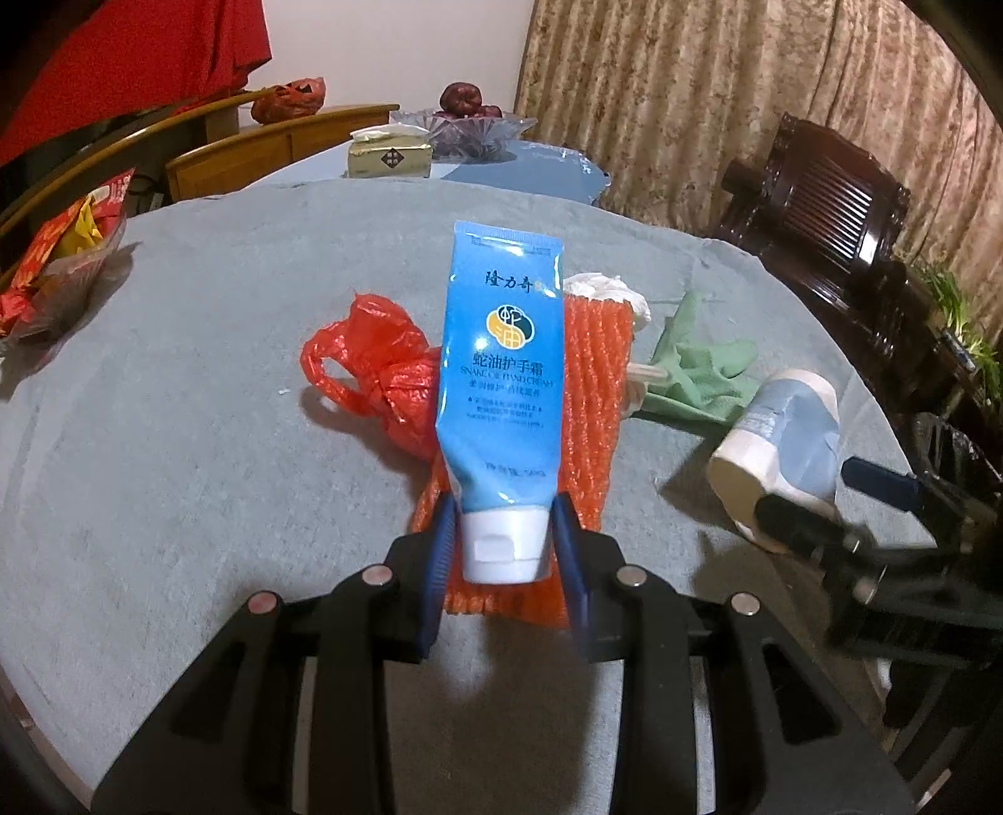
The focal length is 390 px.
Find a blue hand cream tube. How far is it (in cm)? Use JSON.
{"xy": [501, 376], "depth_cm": 12.8}
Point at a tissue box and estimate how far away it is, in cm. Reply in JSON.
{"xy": [388, 153], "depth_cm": 42.0}
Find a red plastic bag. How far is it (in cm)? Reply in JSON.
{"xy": [376, 371], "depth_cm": 13.8}
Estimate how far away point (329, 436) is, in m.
0.17
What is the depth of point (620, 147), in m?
1.72
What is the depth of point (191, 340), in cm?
19.9
